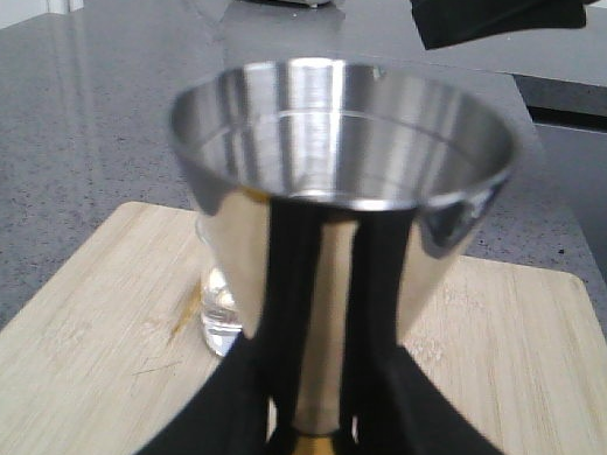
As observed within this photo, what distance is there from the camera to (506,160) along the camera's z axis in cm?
8.1

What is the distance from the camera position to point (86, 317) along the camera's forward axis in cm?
27.6

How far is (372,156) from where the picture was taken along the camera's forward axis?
105 mm

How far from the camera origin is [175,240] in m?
0.333

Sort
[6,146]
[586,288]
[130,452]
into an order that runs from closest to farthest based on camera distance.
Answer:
[130,452] < [586,288] < [6,146]

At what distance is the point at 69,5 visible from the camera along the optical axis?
80.1cm

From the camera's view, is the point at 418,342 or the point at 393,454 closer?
the point at 393,454

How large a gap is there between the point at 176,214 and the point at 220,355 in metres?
0.122

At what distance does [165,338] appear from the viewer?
268mm

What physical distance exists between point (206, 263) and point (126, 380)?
85 mm

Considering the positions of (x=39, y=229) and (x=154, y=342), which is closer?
(x=154, y=342)

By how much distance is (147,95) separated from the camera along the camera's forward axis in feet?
1.859

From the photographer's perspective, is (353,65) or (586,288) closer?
(353,65)

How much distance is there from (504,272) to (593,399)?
0.090 m

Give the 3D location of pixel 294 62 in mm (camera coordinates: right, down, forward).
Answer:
(-2, -30, 103)

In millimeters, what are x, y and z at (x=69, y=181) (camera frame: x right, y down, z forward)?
(-166, -33, 416)

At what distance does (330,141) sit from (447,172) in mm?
24

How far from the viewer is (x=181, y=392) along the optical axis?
0.244 metres

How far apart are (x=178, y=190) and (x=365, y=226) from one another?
1.204ft

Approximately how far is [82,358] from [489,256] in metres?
0.252

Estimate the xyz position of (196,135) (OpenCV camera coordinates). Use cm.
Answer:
(-1.7, -1.4, 8.9)

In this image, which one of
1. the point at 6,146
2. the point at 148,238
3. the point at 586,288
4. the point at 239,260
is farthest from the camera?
the point at 6,146

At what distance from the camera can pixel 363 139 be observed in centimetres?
10.5
